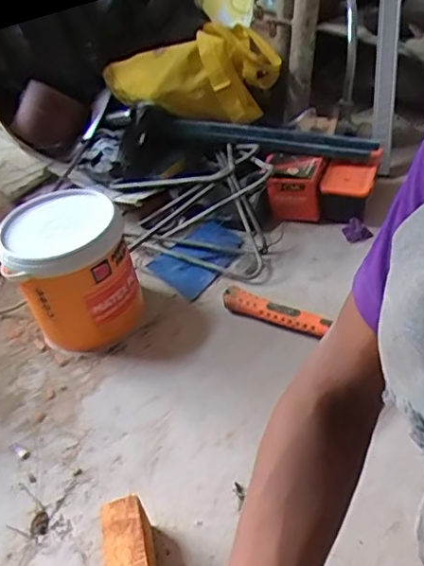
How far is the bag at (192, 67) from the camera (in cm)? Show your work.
Edges: (109, 63), (275, 83)
Real size: about 28.5 cm
Apparent size = sqrt((275 - 109)^2 + (83 - 63)^2) = 167 px
Focal length: about 570 px
Depth = focal length * real size / apparent size = 570 * 28.5 / 167 = 97.3 cm
